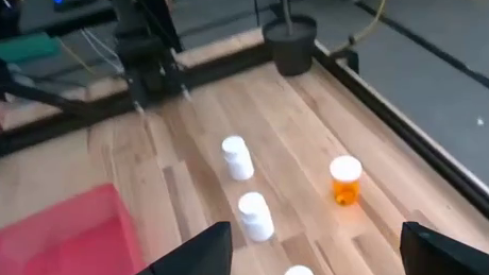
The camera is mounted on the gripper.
Operator: Does the white-capped bottle @ (x=255, y=212) appear on the right-hand side relative to the gripper?
A) No
B) Yes
Robot: A
Operator: How far forward must the end effector still travel before its fingertips draw level with the white cap @ (x=344, y=165)?
A) 14.9 in
B) 1.7 in
C) 7.1 in
D) 3.4 in
Robot: A
Operator: Along the approach direction, how far is the white-capped bottle @ (x=255, y=212) past the fingertips?
A) 29.9 in
B) 19.3 in
C) 12.5 in
Robot: C
Operator: For alignment with the white cap @ (x=344, y=165), is a left correction of the hand required?
A) Yes
B) No
Robot: B
